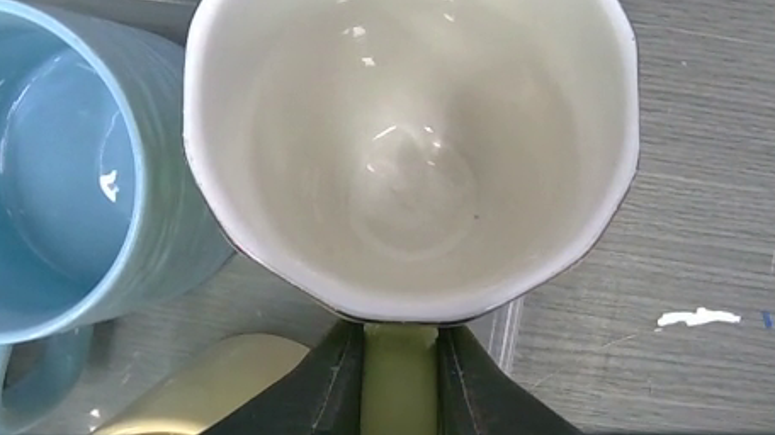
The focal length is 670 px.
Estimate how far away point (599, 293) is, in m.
0.254
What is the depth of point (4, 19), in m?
0.171
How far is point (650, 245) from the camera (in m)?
0.251
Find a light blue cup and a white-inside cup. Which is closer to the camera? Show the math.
Light blue cup: at (12, 160), depth ~ 24.6 cm
White-inside cup: at (412, 92), depth ~ 15.6 cm
Comparison: 15.6 < 24.6
Closer: white-inside cup
